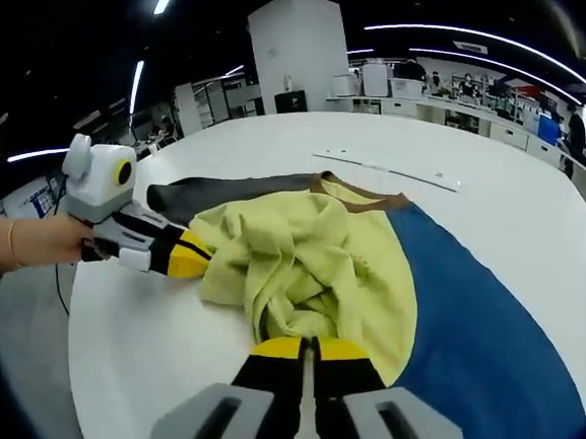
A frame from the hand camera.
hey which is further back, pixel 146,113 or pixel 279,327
Between pixel 279,327 and pixel 146,113, the one that lies farther from the camera is pixel 146,113.

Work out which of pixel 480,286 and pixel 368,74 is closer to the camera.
Comparing pixel 480,286 and pixel 368,74, the smaller distance from the camera belongs to pixel 480,286.

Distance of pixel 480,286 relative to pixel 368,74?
As the crow flies, pixel 368,74 to pixel 480,286 is 2.420 metres.

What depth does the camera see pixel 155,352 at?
The z-distance from the camera to pixel 155,352 is 0.129 metres.

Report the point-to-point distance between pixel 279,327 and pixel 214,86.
Pixel 279,327 and pixel 214,86 are 6.391 metres apart.

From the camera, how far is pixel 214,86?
Seen from the camera, pixel 214,86 lies at a depth of 4.807 metres.

